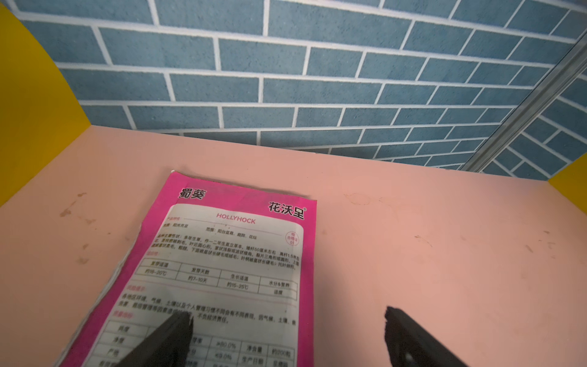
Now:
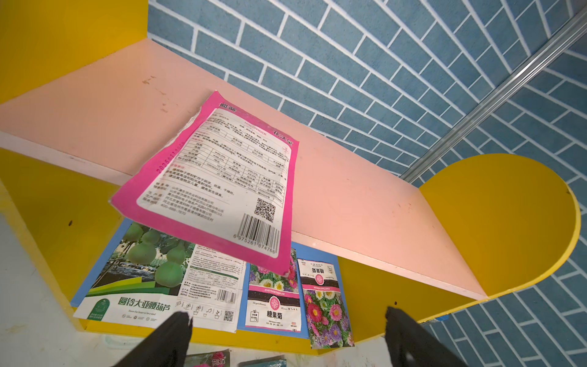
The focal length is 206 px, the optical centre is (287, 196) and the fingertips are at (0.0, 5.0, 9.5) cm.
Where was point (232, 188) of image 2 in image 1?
out of view
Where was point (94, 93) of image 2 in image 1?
out of view
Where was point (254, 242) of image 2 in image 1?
out of view
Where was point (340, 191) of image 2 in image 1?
[409, 281]
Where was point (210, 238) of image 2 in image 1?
out of view
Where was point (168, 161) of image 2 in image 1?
out of view
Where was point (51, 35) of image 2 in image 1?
out of view
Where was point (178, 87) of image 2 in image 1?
[120, 191]
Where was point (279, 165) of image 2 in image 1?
[282, 289]
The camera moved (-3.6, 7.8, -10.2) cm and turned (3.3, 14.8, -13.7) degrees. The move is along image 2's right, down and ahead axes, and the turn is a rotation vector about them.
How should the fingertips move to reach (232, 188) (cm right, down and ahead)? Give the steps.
Match in image 1: out of view, so can't triangulate
Depth ≈ 16.1 cm
Right of the camera = (x - centre x) × depth / focal length = (232 - 287) × 16.1 / 206 = -4.3 cm
Down from the camera = (y - centre y) × depth / focal length = (188 - 196) × 16.1 / 206 = -0.6 cm
From the fingertips = (right, down, depth) - fingertips = (-4.3, -0.6, 16.1) - (0.0, 5.0, 9.5) = (-4.3, -5.6, 6.6) cm
Between the fingers? no
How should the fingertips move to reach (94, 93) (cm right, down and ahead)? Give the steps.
Match in image 1: out of view, so can't triangulate
Depth ≈ 15.3 cm
Right of the camera ≈ -14.3 cm
Down from the camera ≈ -7.2 cm
From the fingertips = (right, down, depth) - fingertips = (-14.3, -7.2, 15.3) - (0.0, 5.0, 9.5) = (-14.3, -12.2, 5.8) cm
Between the fingers? no
